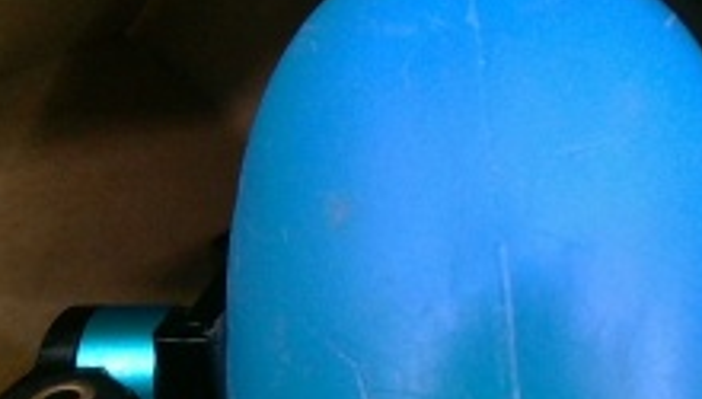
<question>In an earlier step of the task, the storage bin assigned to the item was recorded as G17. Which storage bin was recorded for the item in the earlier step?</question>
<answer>Storage bin G17.</answer>
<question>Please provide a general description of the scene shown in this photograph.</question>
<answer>A smooth, blue, rounded object with light scratches and scuffs fills much of the view. At the lower left there is a black mechanical-looking part with a shiny turquoise band. The background on the left is brown, dim and blurred.</answer>
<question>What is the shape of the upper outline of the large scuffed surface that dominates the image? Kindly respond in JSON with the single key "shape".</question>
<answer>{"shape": "rounded"}</answer>
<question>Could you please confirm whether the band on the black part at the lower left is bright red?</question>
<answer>The band on the black part at the lower left is not red but a metallic turquoise.</answer>
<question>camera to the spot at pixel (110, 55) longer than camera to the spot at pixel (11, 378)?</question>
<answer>Yes.</answer>
